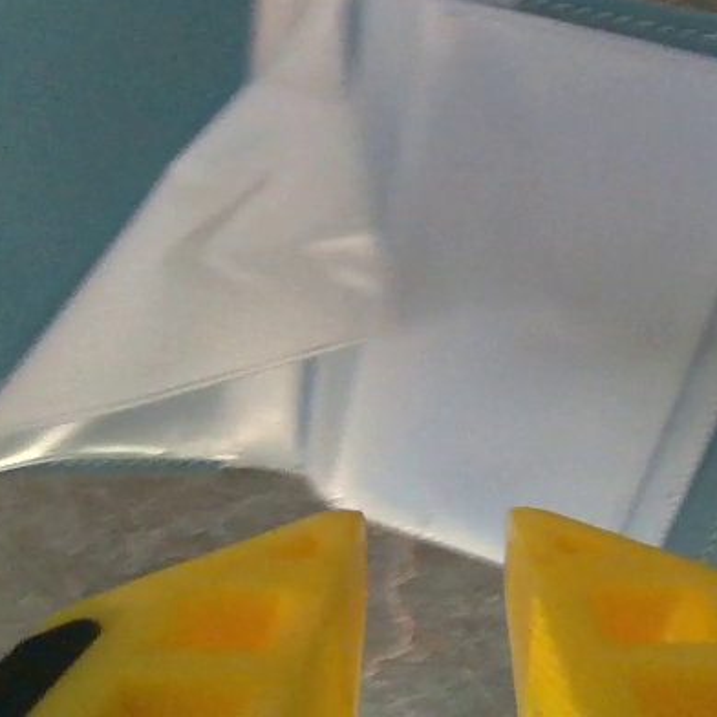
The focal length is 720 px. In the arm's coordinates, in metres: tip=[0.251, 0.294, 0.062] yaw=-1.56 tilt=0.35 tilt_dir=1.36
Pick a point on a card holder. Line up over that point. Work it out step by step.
Card holder: at (42, 132)
Going straight down, the gripper lands at: (513, 387)
Error right in the picture ≈ -0.086 m
Error up in the picture ≈ 0.043 m
Picture right, in the arm's axes = (cos(yaw), sin(yaw)) = (cos(-1.56), sin(-1.56)) = (0.011, -1.000)
Picture up, in the arm's axes = (-sin(yaw), cos(yaw)) = (1.000, 0.011)
Move = error right × picture right + error up × picture up = -0.086 × (0.011, -1.000) + 0.043 × (1.000, 0.011) = (0.042, 0.086) m
Target = tip + move = (0.251, 0.294) + (0.042, 0.086) = (0.293, 0.380) m
Length of the move = √(0.042² + 0.086²) = 0.096 m
Lined up before moving (within 0.02 m)? 0.096 ≥ 0.02, so no
